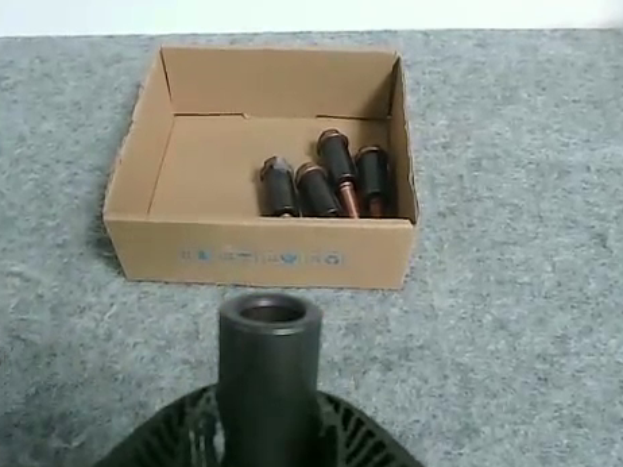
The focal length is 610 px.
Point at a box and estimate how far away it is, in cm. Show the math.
Position in the image: (259, 253)
Edges: (114, 164), (412, 170)
Size in the image = sqrt((412 - 114)^2 + (170 - 164)^2) = 298 px
Actual size ≈ 15.7 cm
Depth = focal length * actual size / size in the image = 610 * 15.7 / 298 = 32.1 cm
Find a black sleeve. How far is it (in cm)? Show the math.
Position in the image: (267, 396)
Edges: (216, 396), (317, 396)
Size in the image = 317 - 216 = 101 px
Actual size ≈ 1.8 cm
Depth = focal length * actual size / size in the image = 610 * 1.8 / 101 = 10.9 cm
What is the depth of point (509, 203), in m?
0.368
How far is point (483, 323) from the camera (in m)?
0.315
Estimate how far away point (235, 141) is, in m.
0.404
